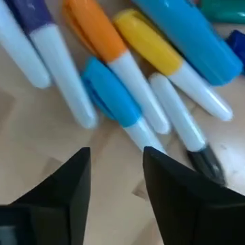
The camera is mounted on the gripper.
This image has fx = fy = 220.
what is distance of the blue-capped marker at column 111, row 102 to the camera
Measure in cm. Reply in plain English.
Depth: 10.9cm.
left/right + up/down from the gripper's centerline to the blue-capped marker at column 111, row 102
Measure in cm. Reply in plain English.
The offset is 0.5cm left and 2.6cm up.
